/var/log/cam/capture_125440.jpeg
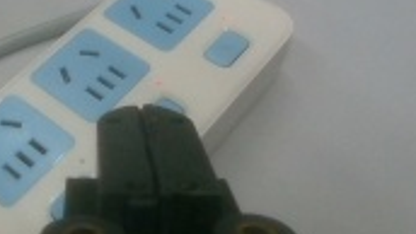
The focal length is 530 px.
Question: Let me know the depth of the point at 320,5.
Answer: Maybe 26.8 centimeters.

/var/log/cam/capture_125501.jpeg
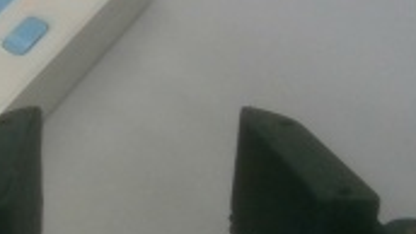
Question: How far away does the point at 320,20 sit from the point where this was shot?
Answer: Roughly 24.7 centimeters.

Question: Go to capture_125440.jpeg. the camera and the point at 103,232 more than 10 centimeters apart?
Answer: nope

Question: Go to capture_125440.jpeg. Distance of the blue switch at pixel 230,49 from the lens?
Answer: The camera is 20.8 centimeters from the blue switch at pixel 230,49.

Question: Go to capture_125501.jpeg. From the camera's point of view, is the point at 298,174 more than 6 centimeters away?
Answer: yep

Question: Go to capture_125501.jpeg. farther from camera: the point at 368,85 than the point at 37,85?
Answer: yep

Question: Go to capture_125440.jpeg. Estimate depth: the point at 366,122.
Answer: Close to 23.4 centimeters.

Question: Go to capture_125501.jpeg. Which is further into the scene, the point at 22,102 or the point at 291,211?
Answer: The point at 22,102 sits farther back.

